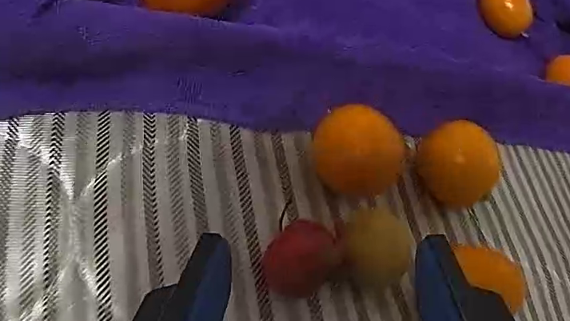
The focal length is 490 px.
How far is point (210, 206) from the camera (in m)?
0.151
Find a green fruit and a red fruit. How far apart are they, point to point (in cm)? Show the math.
Green fruit: pixel (377, 246), depth ~ 14.5 cm
Red fruit: pixel (300, 254), depth ~ 13.5 cm
Gap in the image plane ~ 2.3 cm
Depth gap = 14.5 - 13.5 = 1.0 cm
Straight-line distance = sqrt(gap in the image plane**2 + depth gap**2) = sqrt(2.3**2 + 1.0**2) = 2.5 cm
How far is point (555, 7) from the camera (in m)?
0.319
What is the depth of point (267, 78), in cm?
16.1
